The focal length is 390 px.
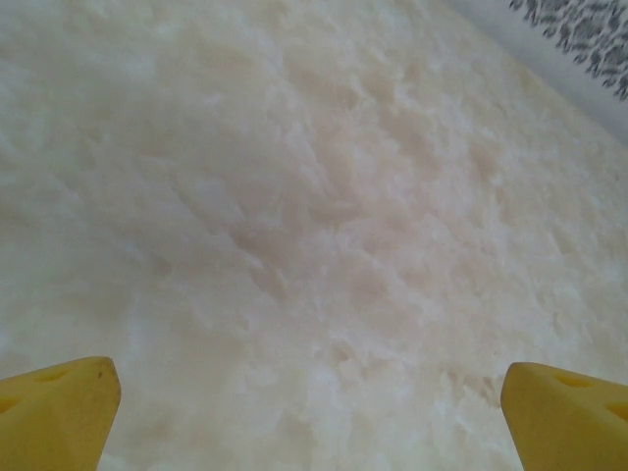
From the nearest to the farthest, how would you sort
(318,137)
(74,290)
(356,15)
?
(74,290) < (318,137) < (356,15)

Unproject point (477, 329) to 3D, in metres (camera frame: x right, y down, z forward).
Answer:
(0.136, 0.072, 0.307)

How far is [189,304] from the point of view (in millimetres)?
214

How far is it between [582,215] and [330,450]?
40.8 cm

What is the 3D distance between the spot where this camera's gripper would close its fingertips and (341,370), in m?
0.157

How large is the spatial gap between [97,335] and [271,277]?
99 mm

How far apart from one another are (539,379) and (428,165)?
0.288 meters

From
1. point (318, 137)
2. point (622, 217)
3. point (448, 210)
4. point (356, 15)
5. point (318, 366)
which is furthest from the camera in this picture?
point (622, 217)

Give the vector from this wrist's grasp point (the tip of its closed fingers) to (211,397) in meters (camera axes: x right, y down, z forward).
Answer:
(-0.051, 0.050, 0.109)

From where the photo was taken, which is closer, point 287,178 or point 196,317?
point 196,317

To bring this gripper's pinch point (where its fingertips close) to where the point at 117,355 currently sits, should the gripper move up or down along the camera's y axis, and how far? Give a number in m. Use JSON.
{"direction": "down", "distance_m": 0.024}

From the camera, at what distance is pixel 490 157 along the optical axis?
1.297ft

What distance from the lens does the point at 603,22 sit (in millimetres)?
451

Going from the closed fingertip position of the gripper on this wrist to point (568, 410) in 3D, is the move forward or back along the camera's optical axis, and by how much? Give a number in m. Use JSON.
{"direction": "back", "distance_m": 0.021}

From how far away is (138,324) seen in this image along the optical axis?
19.9 cm

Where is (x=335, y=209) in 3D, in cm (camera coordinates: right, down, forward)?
(2.0, -2.1, 28.2)

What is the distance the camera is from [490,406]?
287 millimetres

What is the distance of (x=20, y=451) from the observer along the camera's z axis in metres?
0.065

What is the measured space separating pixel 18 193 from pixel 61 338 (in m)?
0.077

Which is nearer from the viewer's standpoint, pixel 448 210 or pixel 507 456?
pixel 507 456

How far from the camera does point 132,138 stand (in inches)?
9.05

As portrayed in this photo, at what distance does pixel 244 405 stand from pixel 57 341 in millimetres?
98

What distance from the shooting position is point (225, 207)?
0.243 m

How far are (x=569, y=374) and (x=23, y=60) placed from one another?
28.7 cm

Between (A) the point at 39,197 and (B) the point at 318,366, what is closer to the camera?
(A) the point at 39,197

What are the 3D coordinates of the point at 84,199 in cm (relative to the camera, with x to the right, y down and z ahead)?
(-12.0, -2.1, 20.7)

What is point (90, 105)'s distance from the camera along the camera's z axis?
0.225 m
